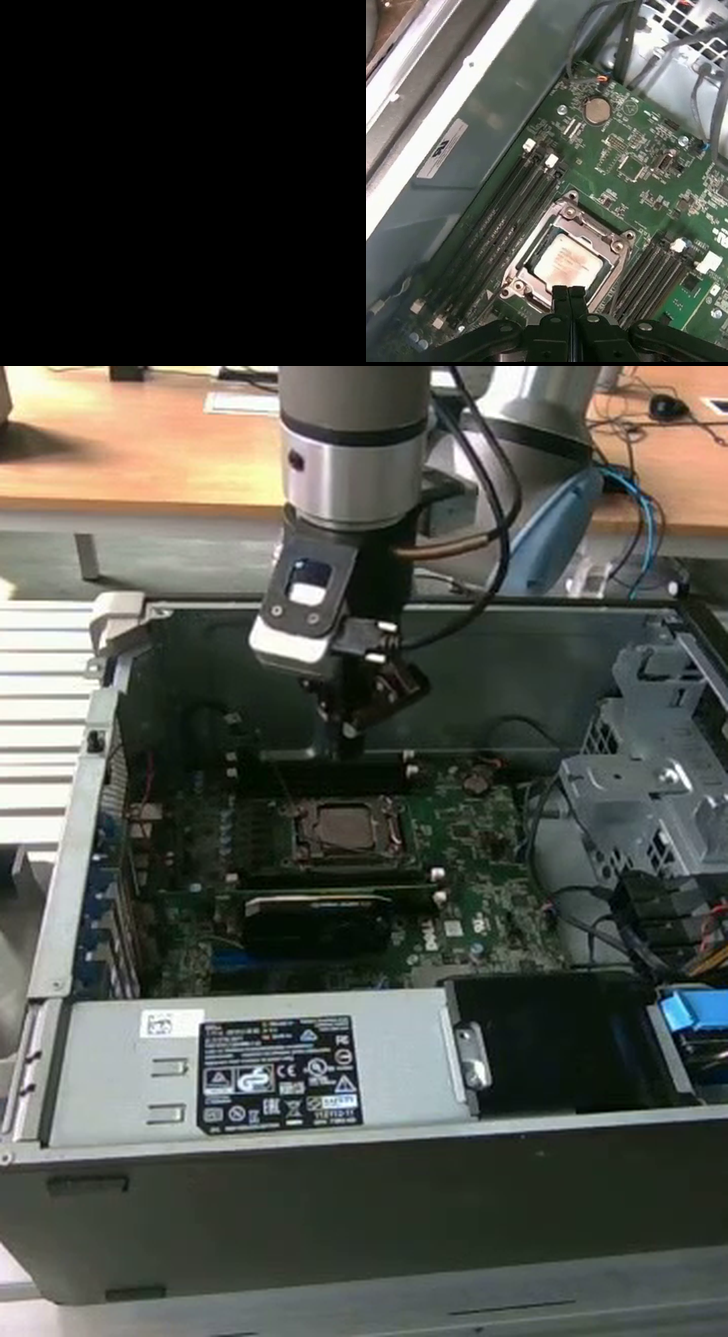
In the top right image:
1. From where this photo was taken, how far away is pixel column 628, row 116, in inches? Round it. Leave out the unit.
10
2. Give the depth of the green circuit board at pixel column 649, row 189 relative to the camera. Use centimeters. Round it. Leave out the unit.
24
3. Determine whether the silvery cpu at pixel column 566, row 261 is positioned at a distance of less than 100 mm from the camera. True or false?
False.
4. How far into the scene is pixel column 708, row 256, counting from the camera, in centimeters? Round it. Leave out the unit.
24
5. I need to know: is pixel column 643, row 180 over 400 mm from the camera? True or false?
False.
